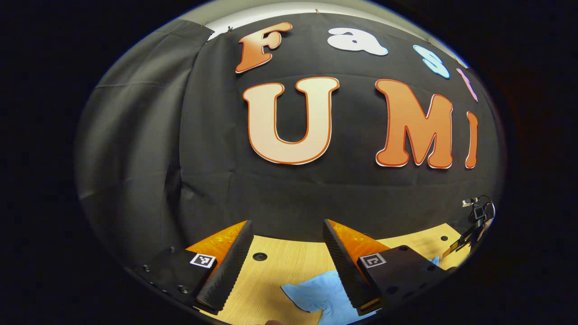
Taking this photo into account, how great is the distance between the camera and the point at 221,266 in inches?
2.47

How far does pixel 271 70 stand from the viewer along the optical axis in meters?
0.429

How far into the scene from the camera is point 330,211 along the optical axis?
1.573ft

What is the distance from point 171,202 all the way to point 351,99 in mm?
750

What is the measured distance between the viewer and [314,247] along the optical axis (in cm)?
50.5

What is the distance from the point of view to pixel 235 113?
521mm

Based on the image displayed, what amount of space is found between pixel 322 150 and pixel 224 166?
385mm

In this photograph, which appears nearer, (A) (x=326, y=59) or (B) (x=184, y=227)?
(A) (x=326, y=59)

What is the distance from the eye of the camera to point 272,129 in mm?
476

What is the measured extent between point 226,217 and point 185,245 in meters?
0.268

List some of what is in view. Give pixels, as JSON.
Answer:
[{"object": "wall cloth", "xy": [136, 149]}]

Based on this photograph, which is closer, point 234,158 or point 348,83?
point 348,83

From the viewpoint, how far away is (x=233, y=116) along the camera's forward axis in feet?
1.723

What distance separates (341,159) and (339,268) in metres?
0.383

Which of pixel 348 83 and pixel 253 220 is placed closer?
pixel 348 83

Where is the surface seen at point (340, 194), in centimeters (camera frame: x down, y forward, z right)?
(10.7, 45.4, 17.1)

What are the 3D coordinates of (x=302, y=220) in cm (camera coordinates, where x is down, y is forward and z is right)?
(23.9, 52.1, 5.3)

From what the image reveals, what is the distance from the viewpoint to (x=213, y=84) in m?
0.467
